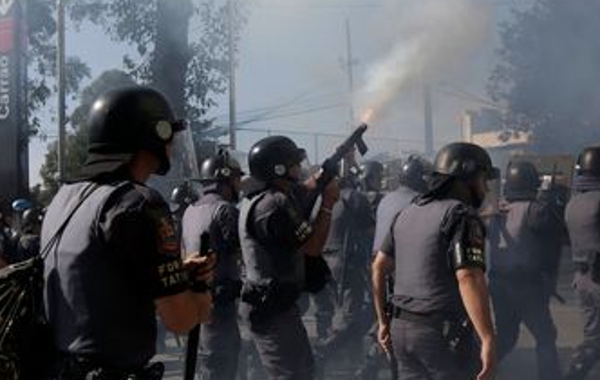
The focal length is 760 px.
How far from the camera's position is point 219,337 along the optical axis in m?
4.86

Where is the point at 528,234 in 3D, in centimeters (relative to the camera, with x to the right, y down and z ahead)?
(161, 32, 523)

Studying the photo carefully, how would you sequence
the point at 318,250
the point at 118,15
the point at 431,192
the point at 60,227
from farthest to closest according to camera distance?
1. the point at 118,15
2. the point at 318,250
3. the point at 431,192
4. the point at 60,227

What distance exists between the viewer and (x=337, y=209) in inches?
281

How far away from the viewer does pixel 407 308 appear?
3481 millimetres

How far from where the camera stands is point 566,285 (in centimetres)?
1074

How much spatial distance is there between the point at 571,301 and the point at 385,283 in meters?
6.82

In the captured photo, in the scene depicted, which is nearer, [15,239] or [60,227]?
[60,227]

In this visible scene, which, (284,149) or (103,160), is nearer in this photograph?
(103,160)

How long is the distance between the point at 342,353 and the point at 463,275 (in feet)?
12.7

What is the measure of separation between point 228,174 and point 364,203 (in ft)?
7.80

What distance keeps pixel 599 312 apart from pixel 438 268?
6.30 ft

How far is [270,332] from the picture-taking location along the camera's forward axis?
4.05 meters

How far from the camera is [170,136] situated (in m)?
2.55

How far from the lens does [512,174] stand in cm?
565

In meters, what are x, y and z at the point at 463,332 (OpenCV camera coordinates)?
(0.73, 0.63, 3.35)

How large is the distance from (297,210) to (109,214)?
211 centimetres

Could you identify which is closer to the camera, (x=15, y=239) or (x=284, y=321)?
(x=284, y=321)

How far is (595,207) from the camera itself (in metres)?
4.89

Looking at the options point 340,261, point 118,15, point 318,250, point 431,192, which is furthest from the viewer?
point 118,15

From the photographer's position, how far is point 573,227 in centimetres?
499

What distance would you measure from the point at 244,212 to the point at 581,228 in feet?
7.39

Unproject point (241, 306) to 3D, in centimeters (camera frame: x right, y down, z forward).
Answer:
(-31, 64, 429)
